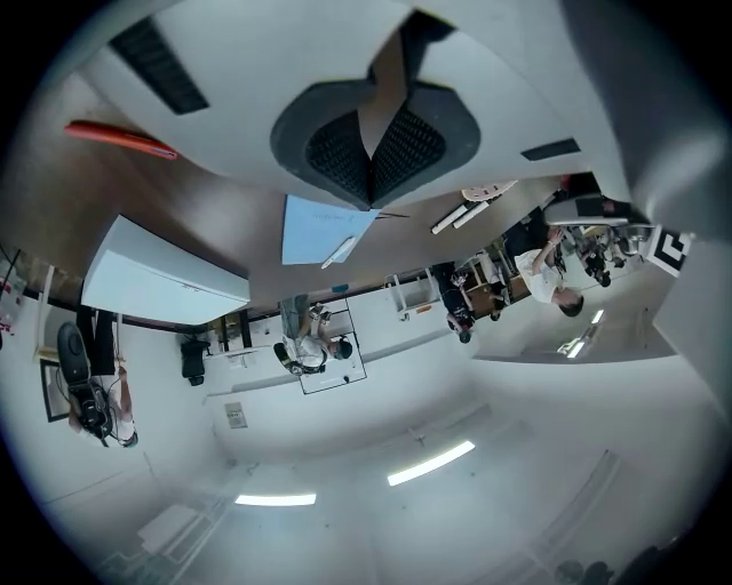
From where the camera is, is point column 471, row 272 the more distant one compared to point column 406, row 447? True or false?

True.

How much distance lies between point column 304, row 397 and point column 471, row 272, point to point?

4.21 metres.

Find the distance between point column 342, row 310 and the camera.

3.28 metres.

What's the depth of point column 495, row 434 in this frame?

2.01 metres.

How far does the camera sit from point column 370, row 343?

3.28 metres.

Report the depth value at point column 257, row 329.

3.11 metres.

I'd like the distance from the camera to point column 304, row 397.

2.83 metres.

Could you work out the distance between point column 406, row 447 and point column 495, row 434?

1.59 metres.

